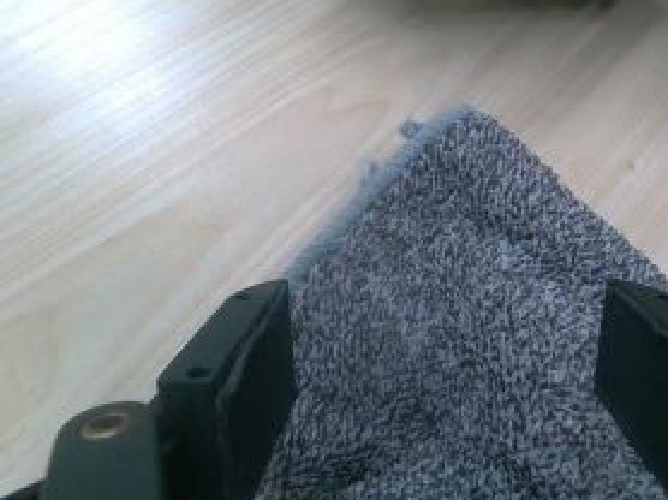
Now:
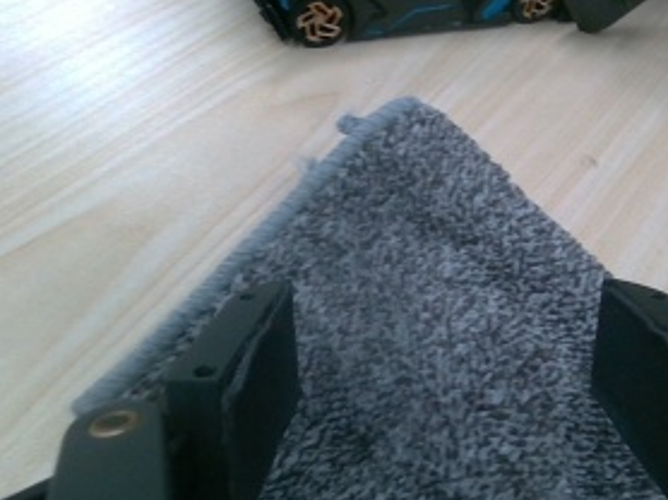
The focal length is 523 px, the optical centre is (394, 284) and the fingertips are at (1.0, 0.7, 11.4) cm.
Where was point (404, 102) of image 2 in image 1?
[461, 109]
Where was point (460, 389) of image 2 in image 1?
[523, 369]
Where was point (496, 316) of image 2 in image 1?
[552, 304]
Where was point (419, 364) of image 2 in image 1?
[483, 347]
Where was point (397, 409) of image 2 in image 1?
[462, 390]
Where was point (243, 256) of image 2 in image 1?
[319, 248]
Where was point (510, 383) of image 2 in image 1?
[570, 364]
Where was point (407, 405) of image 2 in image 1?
[472, 385]
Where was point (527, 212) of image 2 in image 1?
[577, 210]
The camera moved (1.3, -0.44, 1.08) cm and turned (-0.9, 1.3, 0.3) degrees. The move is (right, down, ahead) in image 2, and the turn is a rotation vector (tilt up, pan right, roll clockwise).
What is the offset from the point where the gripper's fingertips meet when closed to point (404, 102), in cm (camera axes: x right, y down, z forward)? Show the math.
Match in image 1: (461, 109)
Lens distortion: small
Corrected for the turn = (461, 109) rotated by (0.9, -1.3, -0.3) degrees = (448, 100)
Disparity in x = 448 - 404 = 44 px
Pixels from centre = 448 - 394 = 54 px
Depth = (focal length * move right - pixels from centre * move ahead) / disparity = (523 * 1.3 - 54 * 1.08) / 44 = (679.9 - 58.32) / 44 = 621.58 / 44 = 14.1 cm
Right of the camera = (x - centre x) * depth / focal length = (404 - 394) * 14.1 / 523 = 0.3 cm
Down from the camera = (y - centre y) * depth / focal length = (102 - 284) * 14.1 / 523 = -4.9 cm
From the fingertips = (right, down, depth) - fingertips = (0.3, -4.9, 14.1) - (1.0, 0.7, 11.4) = (-0.7, -5.6, 2.7) cm
Between the fingers? no
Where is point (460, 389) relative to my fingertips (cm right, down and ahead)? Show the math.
Match in image 1: (523, 369)
Lens distortion: small
Corrected for the turn = (523, 369) rotated by (0.9, -1.3, -0.3) degrees = (511, 360)
Disparity in x = 511 - 460 = 51 px
Pixels from centre = 511 - 394 = 117 px
Depth = (focal length * move right - pixels from centre * move ahead) / disparity = (523 * 1.3 - 117 * 1.08) / 51 = (679.9 - 126.36) / 51 = 553.54 / 51 = 10.9 cm
Right of the camera = (x - centre x) * depth / focal length = (460 - 394) * 10.9 / 523 = 1.4 cm
Down from the camera = (y - centre y) * depth / focal length = (389 - 284) * 10.9 / 523 = 2.2 cm
From the fingertips = (right, down, depth) - fingertips = (1.4, 2.2, 10.9) - (1.0, 0.7, 11.4) = (0.4, 1.5, -0.5) cm
Between the fingers? maybe
